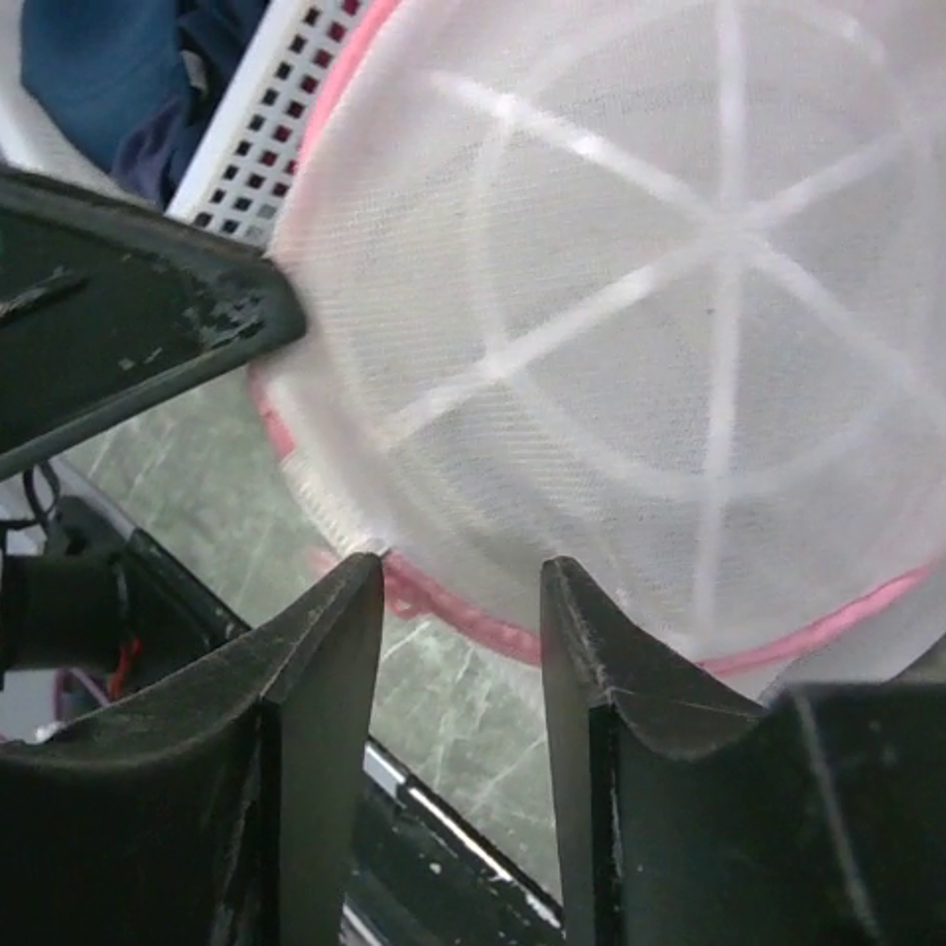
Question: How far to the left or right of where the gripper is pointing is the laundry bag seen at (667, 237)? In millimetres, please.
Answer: 33 millimetres to the right.

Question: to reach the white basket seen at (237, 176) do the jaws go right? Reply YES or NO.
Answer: NO

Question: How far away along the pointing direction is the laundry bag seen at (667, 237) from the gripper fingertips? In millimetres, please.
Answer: 34 millimetres along the approach axis.

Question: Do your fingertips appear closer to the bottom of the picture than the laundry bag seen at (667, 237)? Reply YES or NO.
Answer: YES.

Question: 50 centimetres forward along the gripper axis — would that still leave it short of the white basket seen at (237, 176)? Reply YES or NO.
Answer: NO

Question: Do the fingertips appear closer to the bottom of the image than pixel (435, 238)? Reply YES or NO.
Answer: YES.

